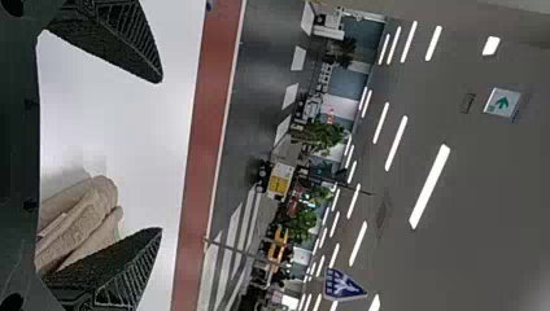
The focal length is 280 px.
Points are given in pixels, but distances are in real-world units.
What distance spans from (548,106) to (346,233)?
6.74 m

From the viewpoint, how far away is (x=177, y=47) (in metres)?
0.42

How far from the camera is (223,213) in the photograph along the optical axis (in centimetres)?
418.9

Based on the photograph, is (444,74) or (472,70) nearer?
(472,70)

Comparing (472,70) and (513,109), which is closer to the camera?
(513,109)

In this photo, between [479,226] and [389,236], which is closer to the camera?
[479,226]

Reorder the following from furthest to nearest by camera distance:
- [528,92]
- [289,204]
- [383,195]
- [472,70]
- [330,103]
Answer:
[330,103]
[289,204]
[383,195]
[472,70]
[528,92]

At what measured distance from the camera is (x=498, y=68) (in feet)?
9.89

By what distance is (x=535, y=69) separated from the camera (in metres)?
2.44

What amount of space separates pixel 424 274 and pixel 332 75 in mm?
12606

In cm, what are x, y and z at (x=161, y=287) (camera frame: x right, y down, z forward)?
(-24.9, 29.1, 61.1)

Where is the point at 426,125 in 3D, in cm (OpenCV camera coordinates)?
(254.3, -49.5, 470.7)

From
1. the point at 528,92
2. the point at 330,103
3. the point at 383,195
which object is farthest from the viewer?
the point at 330,103

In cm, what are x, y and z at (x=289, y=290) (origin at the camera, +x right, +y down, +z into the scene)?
(58.9, 545.4, 1115.3)

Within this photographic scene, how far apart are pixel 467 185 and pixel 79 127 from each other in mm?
3524

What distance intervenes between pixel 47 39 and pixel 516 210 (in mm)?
2929

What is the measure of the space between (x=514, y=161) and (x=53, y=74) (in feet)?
10.17

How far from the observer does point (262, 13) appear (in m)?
3.49

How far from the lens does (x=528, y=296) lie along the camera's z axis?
1905mm

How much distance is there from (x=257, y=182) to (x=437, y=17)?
15.086ft

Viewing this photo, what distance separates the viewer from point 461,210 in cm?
297.1

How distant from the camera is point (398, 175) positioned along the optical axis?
5398 millimetres

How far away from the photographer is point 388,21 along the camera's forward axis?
12085 millimetres
